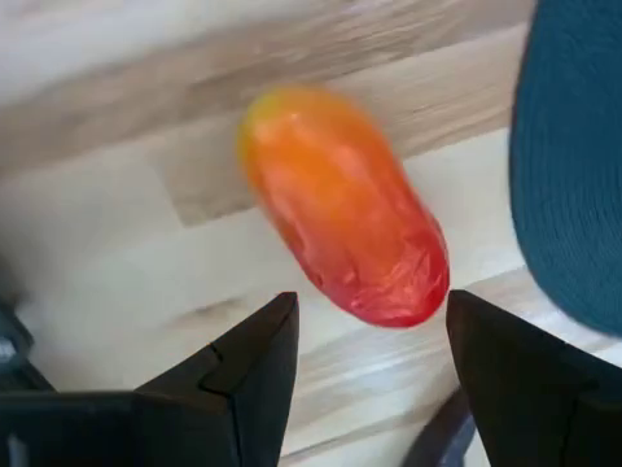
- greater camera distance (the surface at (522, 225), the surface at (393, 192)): surface at (522, 225)
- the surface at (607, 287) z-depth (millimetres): 258
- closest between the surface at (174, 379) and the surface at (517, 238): surface at (174, 379)
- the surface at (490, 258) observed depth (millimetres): 233
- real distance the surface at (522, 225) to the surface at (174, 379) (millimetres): 214
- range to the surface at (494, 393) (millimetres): 79
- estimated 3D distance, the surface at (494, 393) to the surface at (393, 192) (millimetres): 78
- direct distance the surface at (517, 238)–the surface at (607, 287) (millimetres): 86
